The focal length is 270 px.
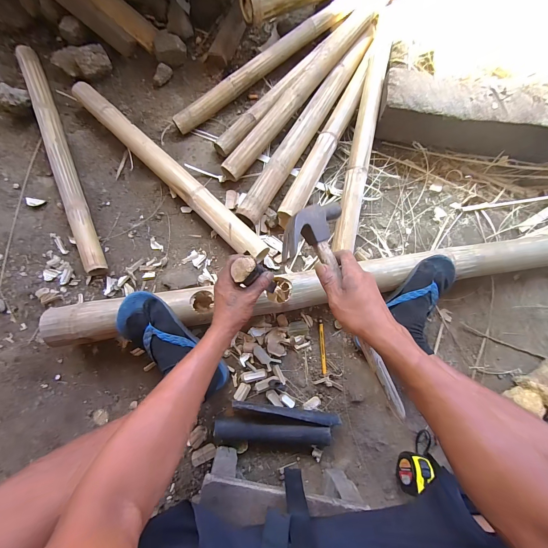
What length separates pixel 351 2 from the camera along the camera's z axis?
0.764 m

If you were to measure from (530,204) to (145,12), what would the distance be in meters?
1.203

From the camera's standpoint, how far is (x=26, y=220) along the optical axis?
0.664 m

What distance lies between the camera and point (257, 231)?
2.150ft

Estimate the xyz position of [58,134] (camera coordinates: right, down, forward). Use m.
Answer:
(-0.536, -0.346, 0.678)

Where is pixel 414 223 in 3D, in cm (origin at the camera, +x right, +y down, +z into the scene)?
(36.4, -13.0, 71.2)

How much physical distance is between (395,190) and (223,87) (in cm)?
52.8

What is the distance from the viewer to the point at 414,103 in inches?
24.91

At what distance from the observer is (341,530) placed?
37.1 centimetres

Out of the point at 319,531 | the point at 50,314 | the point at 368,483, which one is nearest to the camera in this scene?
the point at 319,531

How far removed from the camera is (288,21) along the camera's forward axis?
802 mm

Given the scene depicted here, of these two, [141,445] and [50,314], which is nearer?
[141,445]

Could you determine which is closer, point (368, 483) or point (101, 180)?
point (368, 483)

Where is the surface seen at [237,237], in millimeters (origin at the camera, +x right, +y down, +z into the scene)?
(-79, -79, 585)

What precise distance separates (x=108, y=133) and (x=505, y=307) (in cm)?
112.9

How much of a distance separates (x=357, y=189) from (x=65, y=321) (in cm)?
66.1

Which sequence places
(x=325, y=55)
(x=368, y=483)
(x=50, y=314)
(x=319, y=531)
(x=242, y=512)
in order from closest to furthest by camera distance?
(x=319, y=531), (x=242, y=512), (x=50, y=314), (x=368, y=483), (x=325, y=55)

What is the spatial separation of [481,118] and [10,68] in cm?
126.2

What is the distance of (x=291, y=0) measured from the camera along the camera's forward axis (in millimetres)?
696

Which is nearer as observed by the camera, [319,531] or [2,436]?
[319,531]

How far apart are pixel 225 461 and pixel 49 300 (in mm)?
513

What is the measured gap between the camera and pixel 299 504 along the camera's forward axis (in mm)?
414

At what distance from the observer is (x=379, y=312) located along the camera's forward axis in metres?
0.334
